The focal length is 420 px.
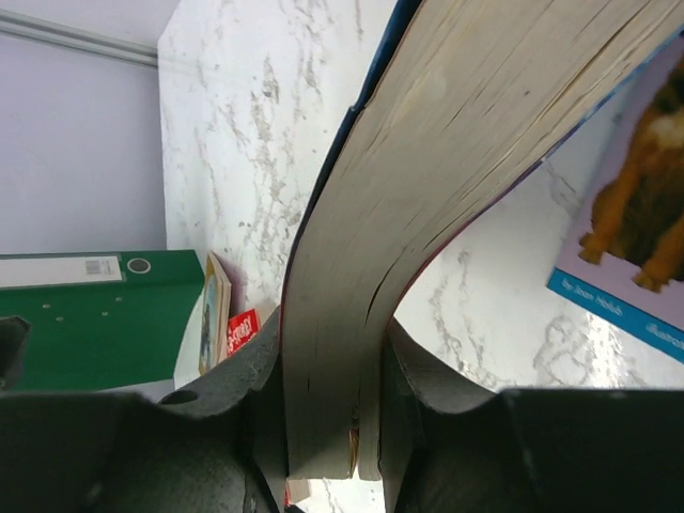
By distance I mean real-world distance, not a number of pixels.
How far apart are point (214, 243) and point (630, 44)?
576mm

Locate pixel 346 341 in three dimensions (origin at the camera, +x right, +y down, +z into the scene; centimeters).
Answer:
(0.2, 1.9, 9.3)

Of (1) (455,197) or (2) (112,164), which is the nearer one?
(1) (455,197)

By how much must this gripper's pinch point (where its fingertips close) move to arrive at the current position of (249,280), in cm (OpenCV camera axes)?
(-10.7, 0.7, 35.6)

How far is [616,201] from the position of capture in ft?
0.613

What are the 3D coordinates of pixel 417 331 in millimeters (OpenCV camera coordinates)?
(54, 52, 292)

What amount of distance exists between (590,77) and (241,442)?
0.266ft

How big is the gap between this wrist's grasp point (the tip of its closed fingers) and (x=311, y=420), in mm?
49

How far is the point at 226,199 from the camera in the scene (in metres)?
0.554

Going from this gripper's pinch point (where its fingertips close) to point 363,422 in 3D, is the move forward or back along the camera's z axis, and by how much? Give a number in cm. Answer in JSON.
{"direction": "back", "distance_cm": 4.2}

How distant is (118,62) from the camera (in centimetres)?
80.5

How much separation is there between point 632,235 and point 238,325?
0.399 meters

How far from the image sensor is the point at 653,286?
0.571 ft

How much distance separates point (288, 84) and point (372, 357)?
0.383 m

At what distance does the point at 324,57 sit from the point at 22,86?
0.643m

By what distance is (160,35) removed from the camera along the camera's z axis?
78.1 cm

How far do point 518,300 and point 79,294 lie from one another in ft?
1.751

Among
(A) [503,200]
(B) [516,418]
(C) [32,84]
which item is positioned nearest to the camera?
(B) [516,418]

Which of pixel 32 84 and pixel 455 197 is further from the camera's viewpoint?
pixel 32 84

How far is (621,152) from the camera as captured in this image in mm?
186

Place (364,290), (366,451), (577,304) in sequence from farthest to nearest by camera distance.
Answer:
(577,304)
(366,451)
(364,290)

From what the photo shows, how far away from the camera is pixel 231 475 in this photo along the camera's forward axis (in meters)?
0.060

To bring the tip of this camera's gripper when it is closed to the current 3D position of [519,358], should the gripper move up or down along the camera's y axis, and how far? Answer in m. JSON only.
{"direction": "down", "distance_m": 0.036}

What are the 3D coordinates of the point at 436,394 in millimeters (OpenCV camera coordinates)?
(17, 24, 74)

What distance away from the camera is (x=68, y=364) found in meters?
0.638

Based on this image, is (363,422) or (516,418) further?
(363,422)

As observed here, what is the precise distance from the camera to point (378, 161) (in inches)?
2.89
